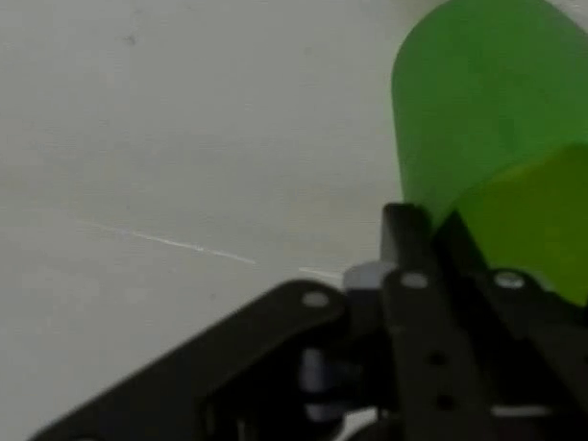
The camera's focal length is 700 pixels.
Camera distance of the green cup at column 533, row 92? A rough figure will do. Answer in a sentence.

It's about 16 centimeters away.

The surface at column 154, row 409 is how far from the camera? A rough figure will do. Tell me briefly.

Estimated at 9 centimeters.

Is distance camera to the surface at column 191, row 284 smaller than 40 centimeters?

Yes.

